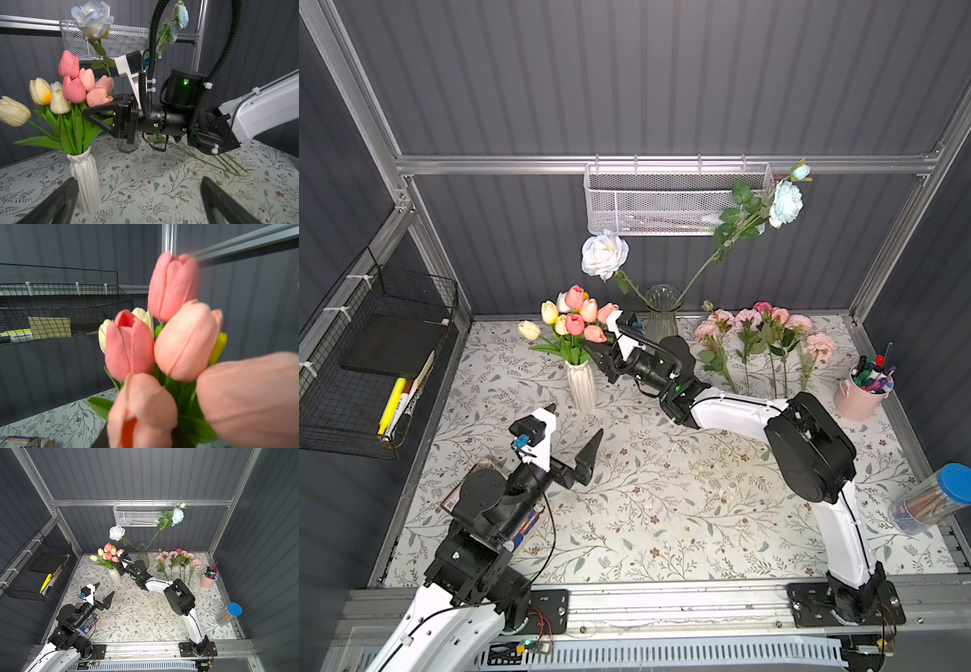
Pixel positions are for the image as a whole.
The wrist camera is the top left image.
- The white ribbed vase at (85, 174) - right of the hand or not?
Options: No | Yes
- No
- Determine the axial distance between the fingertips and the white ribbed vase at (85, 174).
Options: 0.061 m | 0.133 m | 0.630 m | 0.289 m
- 0.133 m
